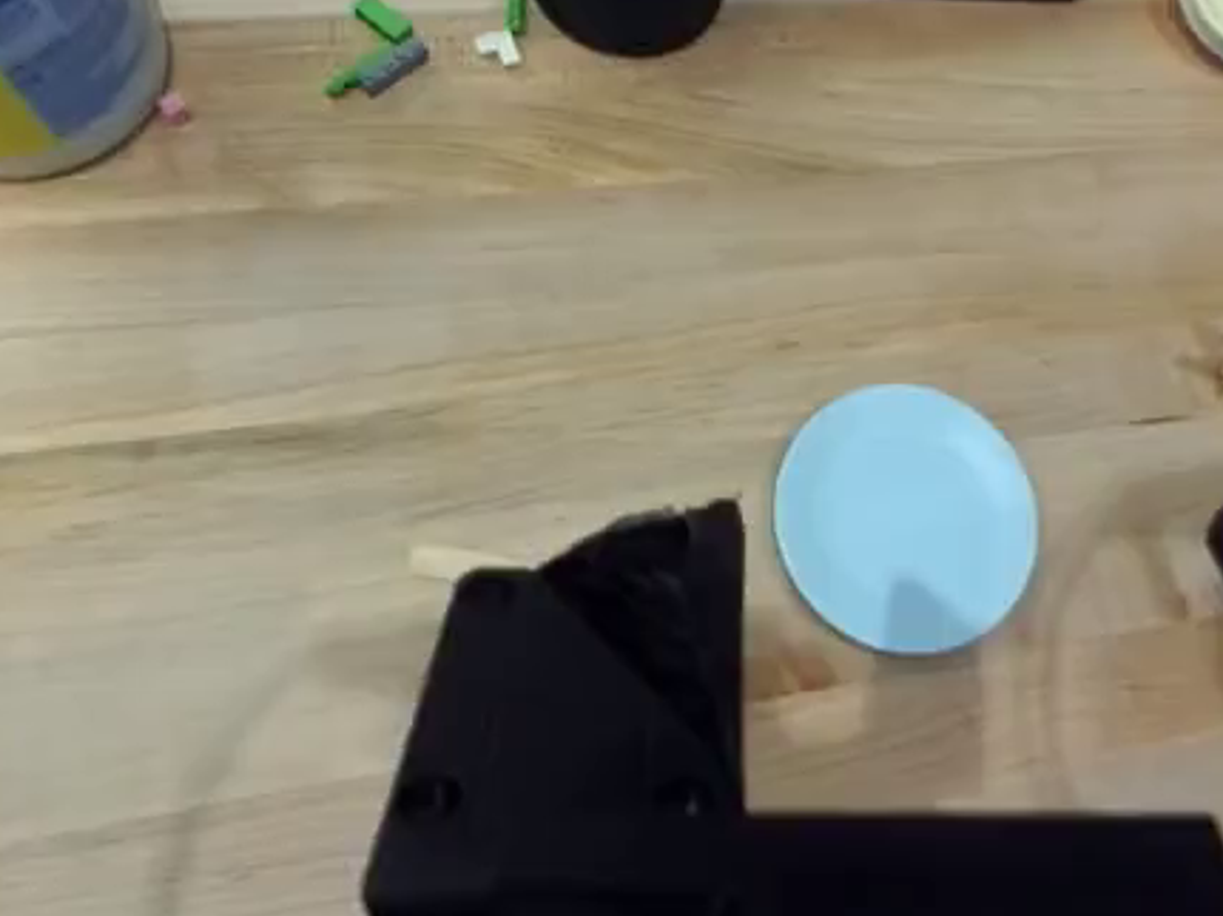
### Width of the plate at pixel (903, 496) please. In cm, please.
11.5 centimeters

